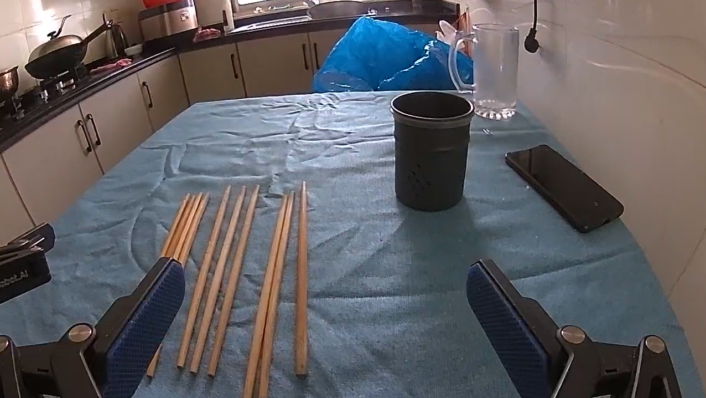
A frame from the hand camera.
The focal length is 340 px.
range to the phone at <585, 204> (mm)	280
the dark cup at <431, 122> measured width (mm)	70
